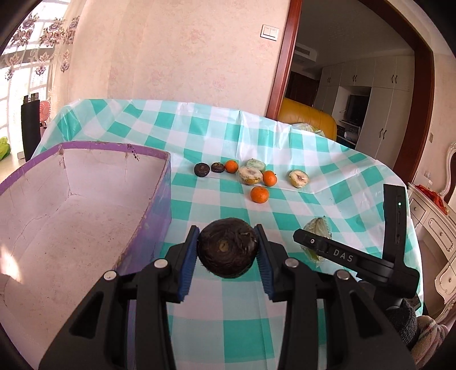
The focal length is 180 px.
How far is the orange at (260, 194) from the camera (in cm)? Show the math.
Actual size ≈ 4.2 cm
Edge pixels: (250, 194), (269, 194)
Size in pixels = 269 - 250 = 19 px
Distance from the camera = focal length × actual size / size in pixels = 180 × 4.2 / 19 = 39.8 cm
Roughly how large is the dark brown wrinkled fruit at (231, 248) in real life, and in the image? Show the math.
Actual size ≈ 3.8 cm
Edge pixels: (199, 234), (254, 258)
Size in pixels = √((254 - 199)² + (258 - 234)²) = 60 px
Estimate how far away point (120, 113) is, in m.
0.42
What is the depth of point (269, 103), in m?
0.82
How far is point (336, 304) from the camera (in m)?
0.05
